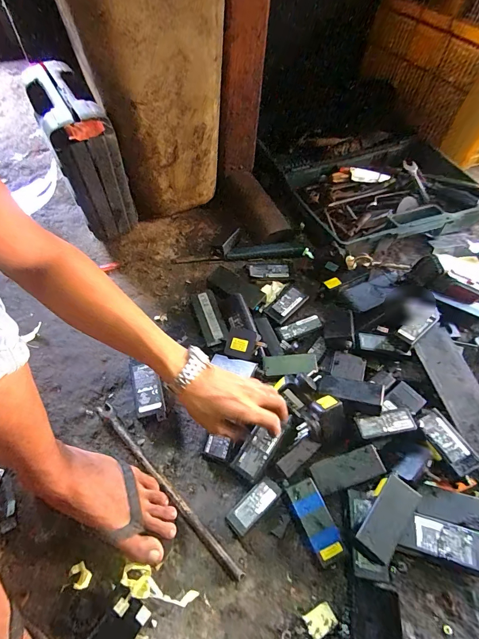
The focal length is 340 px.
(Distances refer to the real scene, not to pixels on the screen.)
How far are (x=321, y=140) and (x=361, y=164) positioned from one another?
0.410 feet

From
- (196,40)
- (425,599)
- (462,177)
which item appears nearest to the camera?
(425,599)

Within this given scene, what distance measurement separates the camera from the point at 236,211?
2.773 ft

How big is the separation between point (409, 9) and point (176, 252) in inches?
33.41

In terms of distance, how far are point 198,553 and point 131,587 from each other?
9.6 centimetres

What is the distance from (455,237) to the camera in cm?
82.2

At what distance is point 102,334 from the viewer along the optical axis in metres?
0.409

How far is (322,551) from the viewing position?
0.460 meters

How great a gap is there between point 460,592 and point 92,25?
38.23 inches

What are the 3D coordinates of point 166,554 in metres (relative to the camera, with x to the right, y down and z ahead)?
(-0.105, 0.327, 0.462)

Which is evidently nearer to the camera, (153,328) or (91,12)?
(153,328)

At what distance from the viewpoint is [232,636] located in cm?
41.9

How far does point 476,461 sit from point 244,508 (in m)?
0.341

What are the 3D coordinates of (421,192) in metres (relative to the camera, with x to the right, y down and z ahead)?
(0.437, -0.311, 0.862)

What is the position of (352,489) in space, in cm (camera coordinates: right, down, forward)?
(15.8, 24.5, 50.1)

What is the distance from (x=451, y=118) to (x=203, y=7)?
68.9 cm

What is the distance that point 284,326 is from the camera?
0.655 meters

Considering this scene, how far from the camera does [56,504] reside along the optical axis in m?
0.439

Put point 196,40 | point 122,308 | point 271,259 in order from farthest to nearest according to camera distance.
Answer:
point 271,259, point 196,40, point 122,308

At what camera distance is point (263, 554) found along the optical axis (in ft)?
1.541

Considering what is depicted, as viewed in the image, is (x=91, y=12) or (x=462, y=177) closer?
(x=91, y=12)

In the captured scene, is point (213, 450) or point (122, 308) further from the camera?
point (213, 450)

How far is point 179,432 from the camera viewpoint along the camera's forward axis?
1.849ft
